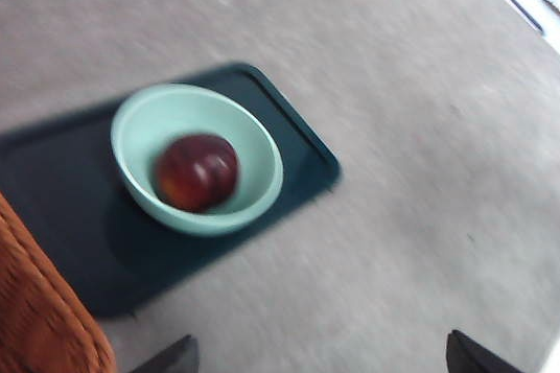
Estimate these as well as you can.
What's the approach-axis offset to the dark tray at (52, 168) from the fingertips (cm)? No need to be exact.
Approx. 25 cm.

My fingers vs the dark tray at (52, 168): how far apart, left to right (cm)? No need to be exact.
I'd say 21 cm left.

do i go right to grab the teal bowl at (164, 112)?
no

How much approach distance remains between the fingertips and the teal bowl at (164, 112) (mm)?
Roughly 285 mm ahead of the tips.

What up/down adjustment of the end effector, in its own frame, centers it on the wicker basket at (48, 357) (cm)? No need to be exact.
The gripper should go 9 cm down.

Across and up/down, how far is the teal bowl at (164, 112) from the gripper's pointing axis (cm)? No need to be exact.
You'd move 13 cm left and 3 cm up.

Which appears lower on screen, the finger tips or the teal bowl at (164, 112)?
In the picture, the finger tips appear lower than the teal bowl at (164, 112).

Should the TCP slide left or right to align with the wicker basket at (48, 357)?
Left, judging by the image.

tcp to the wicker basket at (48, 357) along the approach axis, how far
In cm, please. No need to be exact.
Approx. 12 cm.

